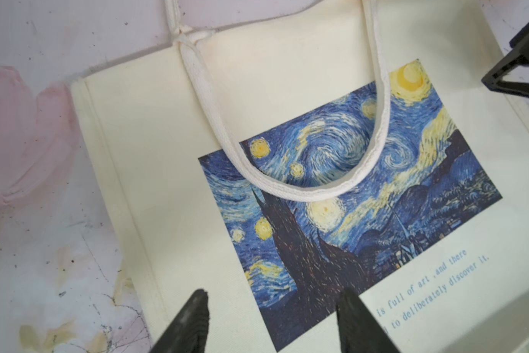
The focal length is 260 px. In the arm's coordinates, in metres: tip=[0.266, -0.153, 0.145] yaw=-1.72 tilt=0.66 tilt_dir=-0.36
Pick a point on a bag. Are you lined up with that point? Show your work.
Bag: pixel (425, 206)
Spot straight below the gripper: (250, 248)
Gap right in the picture ≈ 0.168 m
Gap up in the picture ≈ 0.031 m
Picture right, in the arm's axes = (cos(yaw), sin(yaw)) = (cos(-1.72), sin(-1.72)) = (-0.149, -0.989)
Picture up, in the arm's axes = (-sin(yaw), cos(yaw)) = (0.989, -0.149)
Move = gap right · picture right + gap up · picture up = 0.168 · (-0.149, -0.989) + 0.031 · (0.989, -0.149) = (0.006, -0.171) m
Target = tip + move = (0.266, -0.153) + (0.006, -0.171) = (0.272, -0.324) m
Distance to move = √(0.006² + (-0.171)²) = 0.171 m
Lined up (within 0.02 m)? 0.171 ≥ 0.02, so no
